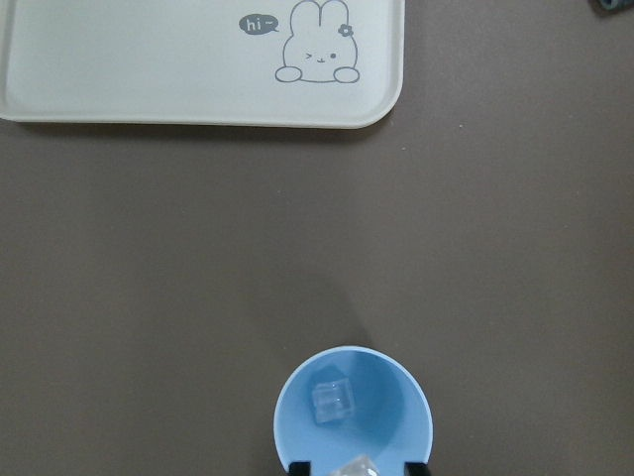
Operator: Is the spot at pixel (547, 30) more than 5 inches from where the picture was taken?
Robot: Yes
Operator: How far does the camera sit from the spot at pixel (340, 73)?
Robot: About 12.8 inches
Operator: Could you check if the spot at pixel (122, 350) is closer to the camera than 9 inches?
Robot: No
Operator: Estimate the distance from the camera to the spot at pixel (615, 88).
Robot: About 12.4 inches
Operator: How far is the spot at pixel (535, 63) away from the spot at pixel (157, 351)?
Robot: About 13.0 inches
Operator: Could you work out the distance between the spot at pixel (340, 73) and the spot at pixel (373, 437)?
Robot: About 9.6 inches
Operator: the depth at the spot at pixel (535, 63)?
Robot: About 12.6 inches
